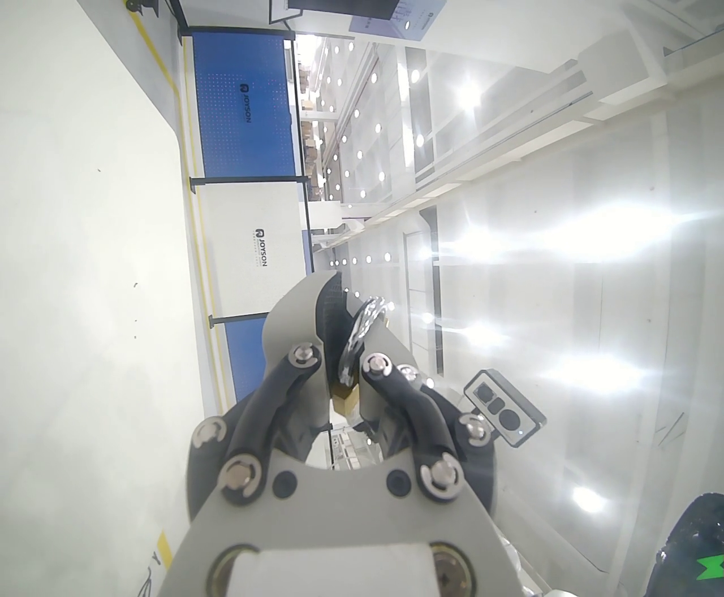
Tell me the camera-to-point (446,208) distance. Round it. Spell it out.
four hundred eighty-one centimetres
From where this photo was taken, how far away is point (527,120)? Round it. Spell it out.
three hundred eighteen centimetres
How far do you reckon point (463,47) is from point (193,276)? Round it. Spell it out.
three hundred seventy-five centimetres
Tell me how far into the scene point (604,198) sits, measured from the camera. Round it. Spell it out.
two hundred fifty-nine centimetres
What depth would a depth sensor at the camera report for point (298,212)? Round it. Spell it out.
two hundred ninety centimetres
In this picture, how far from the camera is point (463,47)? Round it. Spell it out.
two hundred seventy-six centimetres
